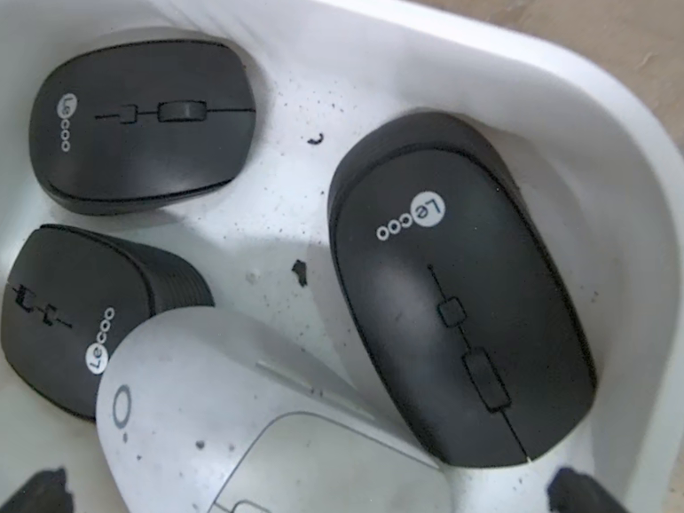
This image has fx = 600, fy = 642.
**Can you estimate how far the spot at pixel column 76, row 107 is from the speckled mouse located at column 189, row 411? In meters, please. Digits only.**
0.12

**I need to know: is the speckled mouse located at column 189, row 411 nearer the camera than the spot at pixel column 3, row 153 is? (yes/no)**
yes

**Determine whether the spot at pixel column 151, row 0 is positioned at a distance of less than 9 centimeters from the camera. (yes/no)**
no

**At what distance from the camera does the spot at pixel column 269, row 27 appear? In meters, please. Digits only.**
0.19

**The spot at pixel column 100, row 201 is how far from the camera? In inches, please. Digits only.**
9

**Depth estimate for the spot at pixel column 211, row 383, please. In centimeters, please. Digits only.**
17

